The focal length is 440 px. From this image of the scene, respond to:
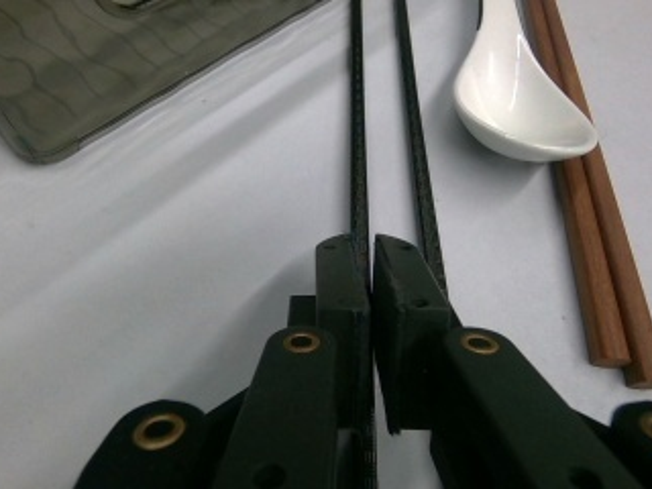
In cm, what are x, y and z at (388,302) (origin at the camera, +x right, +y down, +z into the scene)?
(1.2, 1.1, 8.2)

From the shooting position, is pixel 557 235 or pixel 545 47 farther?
pixel 545 47

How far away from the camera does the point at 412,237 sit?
0.422ft

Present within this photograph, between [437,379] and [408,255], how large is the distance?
0.087 feet

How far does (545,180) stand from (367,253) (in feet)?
0.26

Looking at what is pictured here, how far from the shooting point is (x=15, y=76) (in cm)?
10.2

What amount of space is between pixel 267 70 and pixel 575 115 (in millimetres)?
103

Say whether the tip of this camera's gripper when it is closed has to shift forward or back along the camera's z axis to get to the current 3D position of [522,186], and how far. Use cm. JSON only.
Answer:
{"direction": "forward", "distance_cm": 2.9}

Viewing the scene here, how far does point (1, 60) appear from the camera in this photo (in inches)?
3.83

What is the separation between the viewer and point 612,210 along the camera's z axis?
132 mm

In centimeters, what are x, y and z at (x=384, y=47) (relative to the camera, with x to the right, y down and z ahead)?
(2.2, -7.5, 16.9)

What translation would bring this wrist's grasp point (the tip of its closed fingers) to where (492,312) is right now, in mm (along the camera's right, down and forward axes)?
(36, 11, 5)

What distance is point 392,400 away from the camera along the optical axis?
80 millimetres

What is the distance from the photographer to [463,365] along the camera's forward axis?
66 millimetres

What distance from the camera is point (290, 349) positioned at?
7.0cm

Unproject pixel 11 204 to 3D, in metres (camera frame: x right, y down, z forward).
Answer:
(-0.085, -0.011, 0.118)

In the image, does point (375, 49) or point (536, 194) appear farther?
point (375, 49)

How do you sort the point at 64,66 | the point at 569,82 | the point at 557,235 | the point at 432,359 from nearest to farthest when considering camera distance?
1. the point at 432,359
2. the point at 64,66
3. the point at 557,235
4. the point at 569,82

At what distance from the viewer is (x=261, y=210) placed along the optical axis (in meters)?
0.13

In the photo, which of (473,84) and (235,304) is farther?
(473,84)

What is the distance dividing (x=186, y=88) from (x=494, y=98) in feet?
0.33

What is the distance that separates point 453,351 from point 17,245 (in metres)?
0.11

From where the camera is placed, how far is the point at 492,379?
0.06 m

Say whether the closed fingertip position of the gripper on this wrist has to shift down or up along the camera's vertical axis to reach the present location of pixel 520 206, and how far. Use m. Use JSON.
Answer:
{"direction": "up", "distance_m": 0.019}

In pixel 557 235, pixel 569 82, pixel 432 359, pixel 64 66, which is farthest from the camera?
pixel 569 82

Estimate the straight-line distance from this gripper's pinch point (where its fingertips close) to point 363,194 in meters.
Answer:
0.03

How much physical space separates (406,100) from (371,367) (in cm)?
10.4
